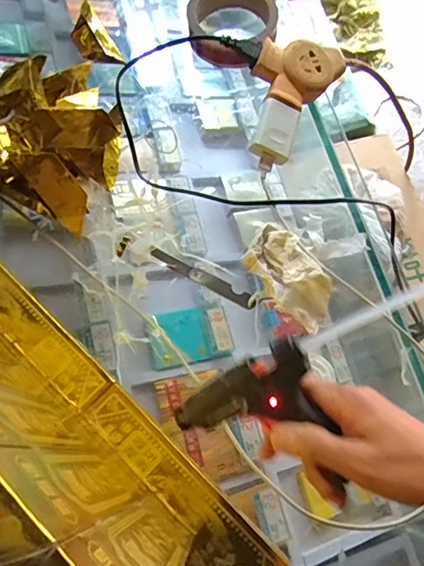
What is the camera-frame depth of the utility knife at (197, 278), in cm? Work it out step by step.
Opposite edges: (150, 250), (254, 305)
Real size parallel to the image plane ≈ 11.2 cm
Apparent size = √((254 − 150)² + (305 − 250)²) = 118 px
Focal length ≈ 490 px
Distance = focal length × real size / apparent size = 490 × 11.2 / 118 = 46.5 cm
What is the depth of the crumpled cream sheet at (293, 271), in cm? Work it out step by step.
Opposite edges: (254, 237), (325, 322)
Real size parallel to the image plane ≈ 10.2 cm
Apparent size = √((325 − 254)² + (322 − 237)²) = 111 px
Distance = focal length × real size / apparent size = 490 × 10.2 / 111 = 45.0 cm
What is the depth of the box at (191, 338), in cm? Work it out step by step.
Opposite edges: (149, 344), (229, 327)
Real size parallel to the image plane ≈ 9.8 cm
Apparent size = √((229 − 149)² + (344 − 327)²) = 82 px
Distance = focal length × real size / apparent size = 490 × 9.8 / 82 = 58.6 cm
